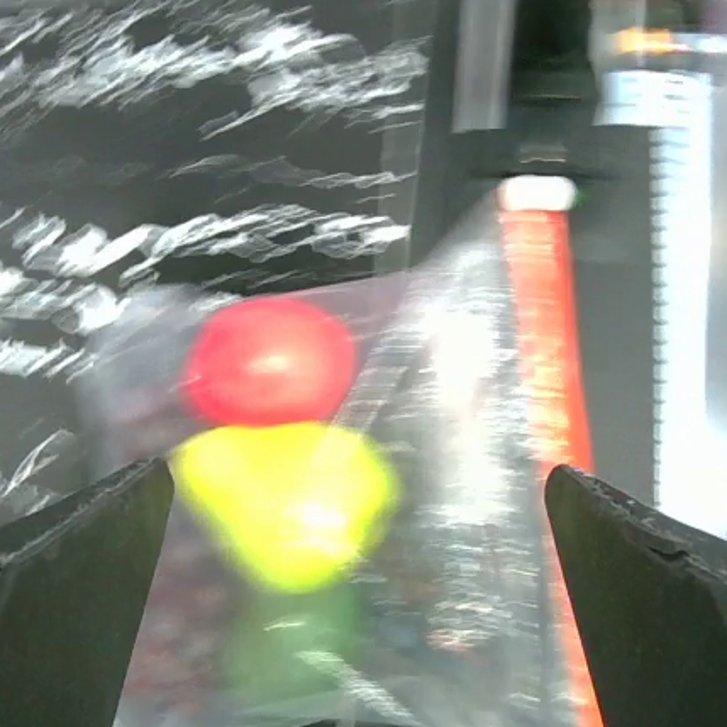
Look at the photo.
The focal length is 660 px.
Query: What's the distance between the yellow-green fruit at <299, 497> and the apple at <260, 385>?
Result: 65 mm
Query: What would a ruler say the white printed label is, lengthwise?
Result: 58 mm
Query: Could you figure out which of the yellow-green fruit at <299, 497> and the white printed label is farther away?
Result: The white printed label
